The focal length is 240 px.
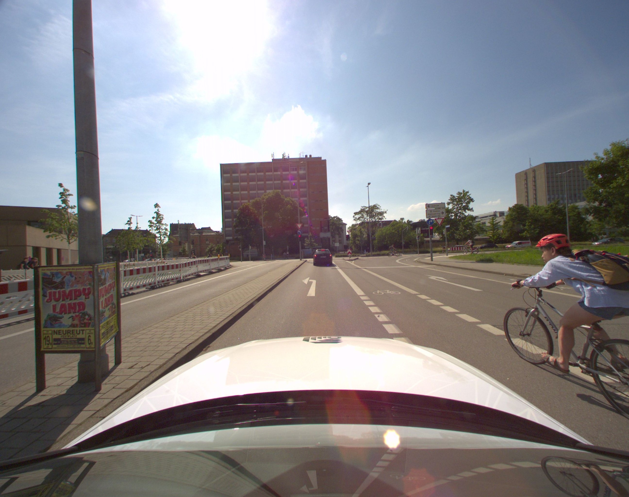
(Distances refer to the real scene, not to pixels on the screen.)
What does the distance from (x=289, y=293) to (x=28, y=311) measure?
717 cm

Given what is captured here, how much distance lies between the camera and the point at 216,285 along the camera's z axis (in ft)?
35.6

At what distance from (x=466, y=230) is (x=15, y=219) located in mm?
73779

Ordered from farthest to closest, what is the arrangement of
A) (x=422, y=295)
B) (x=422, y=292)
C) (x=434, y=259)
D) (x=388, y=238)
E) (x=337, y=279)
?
(x=388, y=238)
(x=434, y=259)
(x=337, y=279)
(x=422, y=292)
(x=422, y=295)

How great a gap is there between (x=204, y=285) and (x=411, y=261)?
19645 millimetres

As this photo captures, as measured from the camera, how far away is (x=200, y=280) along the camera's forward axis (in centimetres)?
1361

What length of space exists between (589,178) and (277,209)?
58871 millimetres

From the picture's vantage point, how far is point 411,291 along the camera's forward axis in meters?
7.93

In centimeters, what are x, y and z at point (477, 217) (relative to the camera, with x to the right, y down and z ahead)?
(3897, -728, 5777)

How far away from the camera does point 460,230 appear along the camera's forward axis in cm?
5160

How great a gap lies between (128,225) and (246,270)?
549 inches

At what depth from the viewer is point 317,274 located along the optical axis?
45.1 ft

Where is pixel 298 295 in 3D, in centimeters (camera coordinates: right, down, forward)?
(-66, 153, 753)

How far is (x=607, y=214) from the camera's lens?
63.2 m

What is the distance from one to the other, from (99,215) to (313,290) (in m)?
6.60

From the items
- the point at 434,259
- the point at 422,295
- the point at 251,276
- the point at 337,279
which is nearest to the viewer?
the point at 422,295

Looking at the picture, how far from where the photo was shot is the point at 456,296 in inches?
272

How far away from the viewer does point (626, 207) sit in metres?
55.3

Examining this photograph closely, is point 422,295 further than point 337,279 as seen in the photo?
No

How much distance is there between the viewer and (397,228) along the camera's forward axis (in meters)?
58.0

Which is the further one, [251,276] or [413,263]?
[413,263]

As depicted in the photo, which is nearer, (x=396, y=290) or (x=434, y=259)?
(x=396, y=290)

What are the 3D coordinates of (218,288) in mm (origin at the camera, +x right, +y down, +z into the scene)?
(-4112, 1686, 9623)
